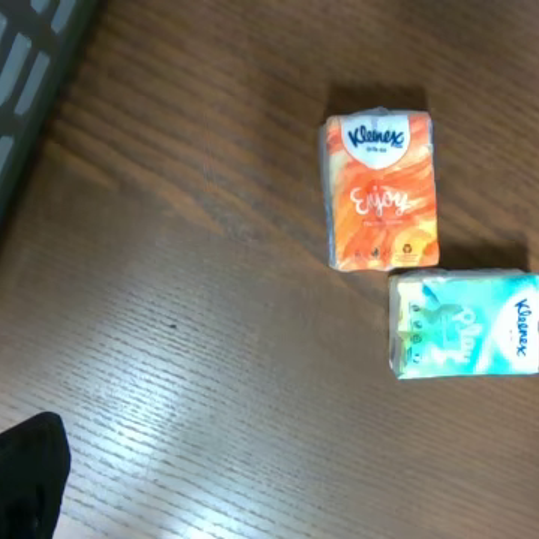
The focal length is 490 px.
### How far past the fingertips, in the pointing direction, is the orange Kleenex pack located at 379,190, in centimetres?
About 15 centimetres.

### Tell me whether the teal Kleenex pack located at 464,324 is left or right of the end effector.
I'd say right.

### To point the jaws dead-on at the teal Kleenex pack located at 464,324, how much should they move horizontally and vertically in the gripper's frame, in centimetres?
Shift 8 centimetres to the right and 6 centimetres down.

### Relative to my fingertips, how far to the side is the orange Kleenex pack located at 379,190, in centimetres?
4 centimetres to the right, roughly.

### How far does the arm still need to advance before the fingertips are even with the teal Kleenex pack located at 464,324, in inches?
5 inches in the pointing direction.

